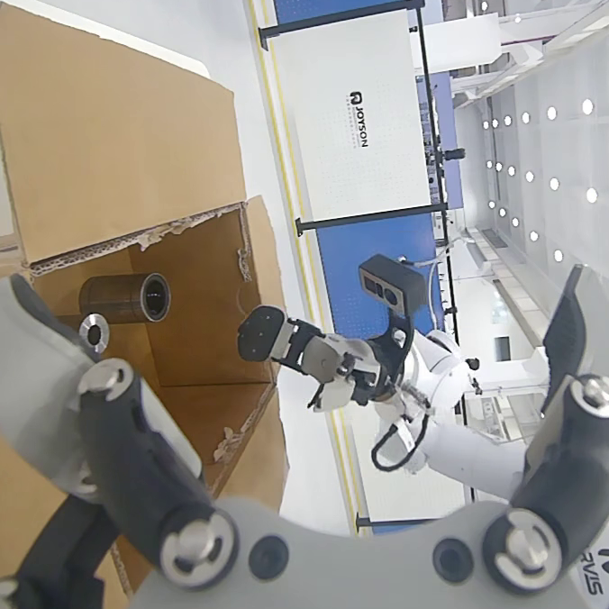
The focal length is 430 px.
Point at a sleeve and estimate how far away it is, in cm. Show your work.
Pixel: (127, 299)
Edges: (123, 274), (125, 323)
Apparent size = sqrt((125 - 123)**2 + (323 - 274)**2) = 49 px
Physical size ~ 5.2 cm
Depth = focal length * physical size / apparent size = 430 * 5.2 / 49 = 45.6 cm
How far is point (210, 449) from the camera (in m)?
0.412
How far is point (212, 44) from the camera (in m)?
2.255
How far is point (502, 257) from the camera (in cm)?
764.0
